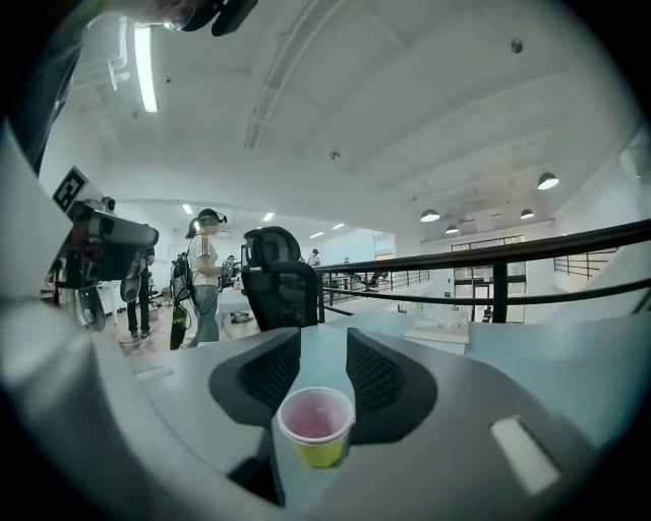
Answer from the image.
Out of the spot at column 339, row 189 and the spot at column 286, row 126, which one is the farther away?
The spot at column 339, row 189

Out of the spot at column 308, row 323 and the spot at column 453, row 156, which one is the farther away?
The spot at column 453, row 156

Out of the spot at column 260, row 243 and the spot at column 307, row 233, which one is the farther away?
The spot at column 307, row 233

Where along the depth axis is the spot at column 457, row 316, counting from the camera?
~0.40 m

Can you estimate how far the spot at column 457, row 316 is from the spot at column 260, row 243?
~0.78 m

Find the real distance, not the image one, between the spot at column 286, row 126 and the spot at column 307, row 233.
~3.80 m

